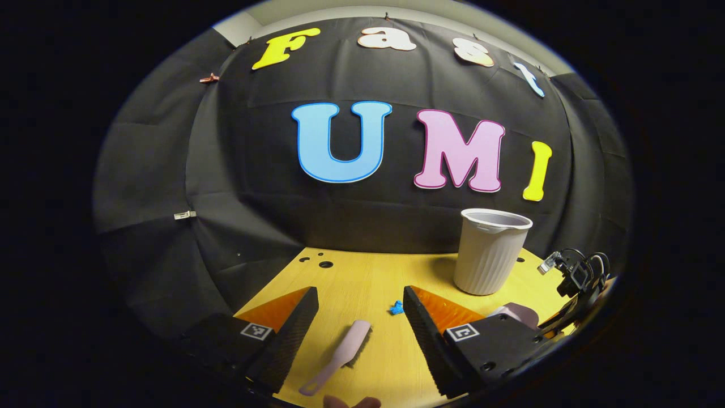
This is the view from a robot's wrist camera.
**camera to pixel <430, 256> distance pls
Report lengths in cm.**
66.2 cm

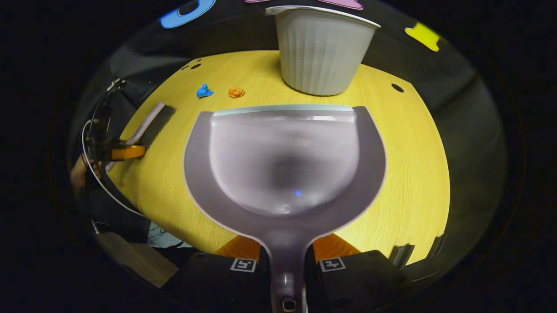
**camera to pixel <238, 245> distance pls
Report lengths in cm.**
9.2 cm

